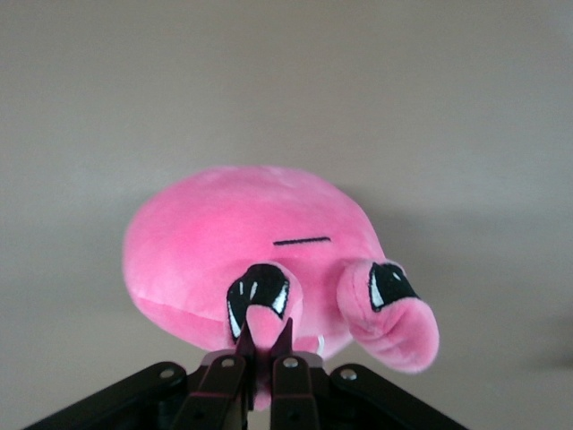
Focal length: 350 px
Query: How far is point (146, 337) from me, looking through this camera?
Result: approx. 41.8cm
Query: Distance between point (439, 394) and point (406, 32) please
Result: approx. 44.1cm
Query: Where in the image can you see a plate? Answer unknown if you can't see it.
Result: unknown
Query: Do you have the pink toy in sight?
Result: yep
